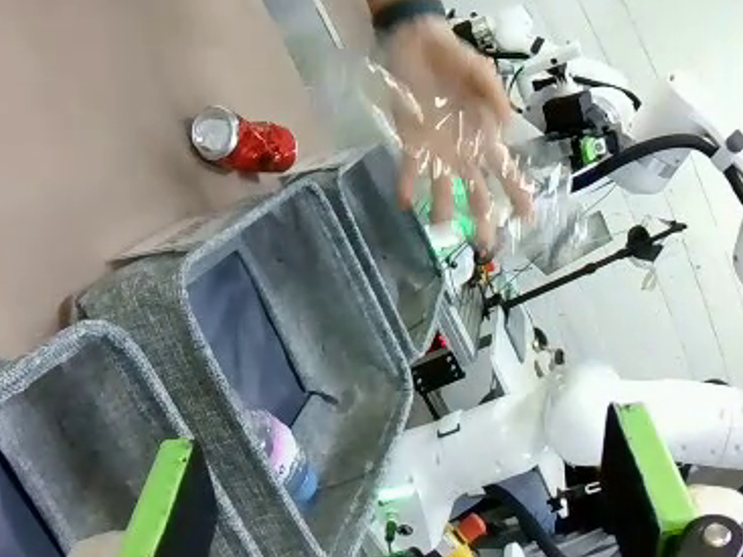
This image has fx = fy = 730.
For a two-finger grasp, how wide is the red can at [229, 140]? ~46 mm
